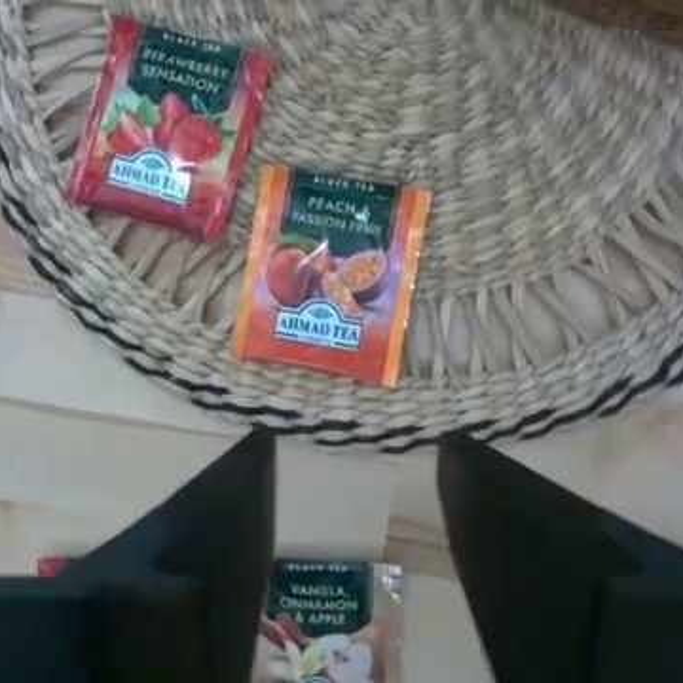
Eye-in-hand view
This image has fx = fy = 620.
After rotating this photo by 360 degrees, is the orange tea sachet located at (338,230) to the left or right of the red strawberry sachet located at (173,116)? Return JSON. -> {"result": "right"}
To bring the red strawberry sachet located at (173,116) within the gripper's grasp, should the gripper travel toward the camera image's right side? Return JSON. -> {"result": "no"}
